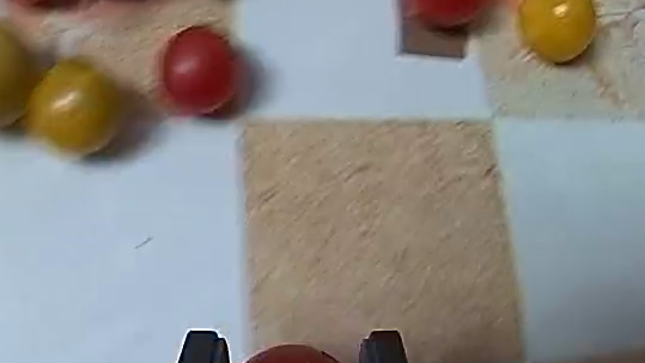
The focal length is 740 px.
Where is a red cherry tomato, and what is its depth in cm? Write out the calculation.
Position in the image: (198, 61)
Opposite edges: (200, 26), (200, 115)
Apparent size = 115 - 26 = 89 px
Actual size ~ 2.0 cm
Distance from the camera = focal length * actual size / apparent size = 740 * 2.0 / 89 = 16.6 cm
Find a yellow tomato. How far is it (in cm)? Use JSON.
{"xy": [557, 17], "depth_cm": 18.4}
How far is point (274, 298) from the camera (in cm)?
16.3
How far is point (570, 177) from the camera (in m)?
0.185
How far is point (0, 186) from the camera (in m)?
0.162
